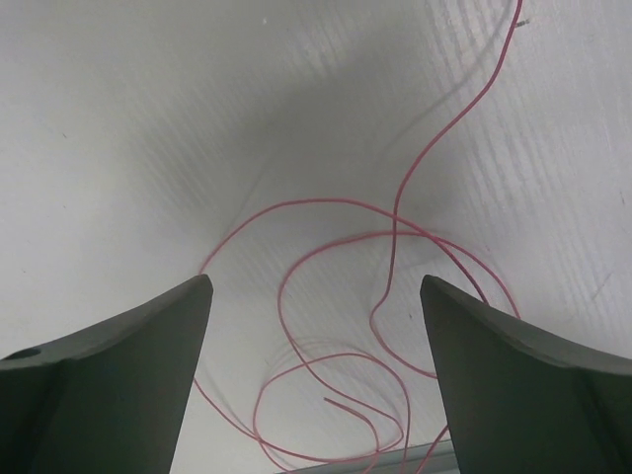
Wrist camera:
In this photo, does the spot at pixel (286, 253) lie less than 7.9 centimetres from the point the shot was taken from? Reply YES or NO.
NO

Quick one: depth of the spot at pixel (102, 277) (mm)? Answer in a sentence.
The spot at pixel (102, 277) is at a depth of 199 millimetres.

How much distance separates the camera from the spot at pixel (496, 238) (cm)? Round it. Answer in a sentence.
The camera is separated from the spot at pixel (496, 238) by 16 centimetres.

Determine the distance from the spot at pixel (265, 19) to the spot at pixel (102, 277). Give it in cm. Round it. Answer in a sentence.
Between the spot at pixel (265, 19) and the spot at pixel (102, 277), the distance is 15 centimetres.

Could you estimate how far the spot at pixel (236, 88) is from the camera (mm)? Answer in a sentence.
Looking through the camera, the spot at pixel (236, 88) is about 144 millimetres away.

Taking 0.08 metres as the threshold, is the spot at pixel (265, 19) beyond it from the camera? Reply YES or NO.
YES

